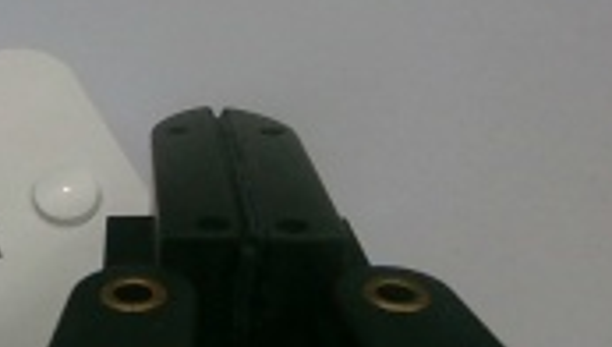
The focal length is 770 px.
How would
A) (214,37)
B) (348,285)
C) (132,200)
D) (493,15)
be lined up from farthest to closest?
(493,15), (214,37), (132,200), (348,285)

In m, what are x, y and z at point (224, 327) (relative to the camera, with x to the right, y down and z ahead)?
(-0.009, 0.017, 0.085)

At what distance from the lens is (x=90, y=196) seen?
0.165 meters

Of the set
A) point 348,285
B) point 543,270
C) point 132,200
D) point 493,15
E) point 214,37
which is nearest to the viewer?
point 348,285

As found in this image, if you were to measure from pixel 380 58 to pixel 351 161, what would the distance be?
4.2 centimetres

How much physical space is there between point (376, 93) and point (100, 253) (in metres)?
0.113

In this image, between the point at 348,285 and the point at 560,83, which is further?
the point at 560,83

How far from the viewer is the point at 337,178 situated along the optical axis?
0.222 m

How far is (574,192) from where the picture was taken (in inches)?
9.26

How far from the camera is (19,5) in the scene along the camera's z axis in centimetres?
23.6

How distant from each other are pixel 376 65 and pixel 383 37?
0.013 m

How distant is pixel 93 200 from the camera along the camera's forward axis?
0.165 m

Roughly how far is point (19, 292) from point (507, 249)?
0.431ft

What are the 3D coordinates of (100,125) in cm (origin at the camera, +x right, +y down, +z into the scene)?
(-4.9, -1.2, 17.9)

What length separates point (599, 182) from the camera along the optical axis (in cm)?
23.9

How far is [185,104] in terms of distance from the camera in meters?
0.226

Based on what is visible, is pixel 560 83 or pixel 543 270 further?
pixel 560 83

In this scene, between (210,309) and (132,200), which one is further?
(132,200)

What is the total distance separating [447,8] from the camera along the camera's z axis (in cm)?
27.0

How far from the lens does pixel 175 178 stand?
96 mm

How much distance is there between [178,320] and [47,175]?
10.6cm

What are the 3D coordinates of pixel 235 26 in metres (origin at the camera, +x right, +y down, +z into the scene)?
(-0.023, -0.047, 0.248)
